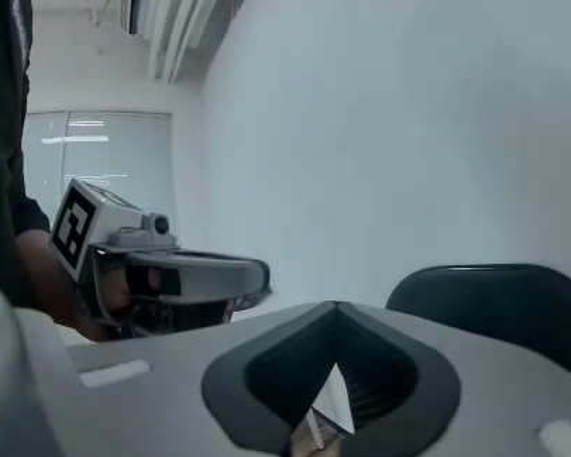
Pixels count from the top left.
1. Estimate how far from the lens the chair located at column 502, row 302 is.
Around 25.9cm
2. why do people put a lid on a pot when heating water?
It traps heat so the water boils faster.
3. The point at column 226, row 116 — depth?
Around 131.9cm
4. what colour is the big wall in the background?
Pale grey-white.
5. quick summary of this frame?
A gripper's dark jaws are in the foreground over a pale table, with a person on the left holding a device with a square marker, a seat back on the right and a plain wall behind.
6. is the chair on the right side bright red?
No, it's black.
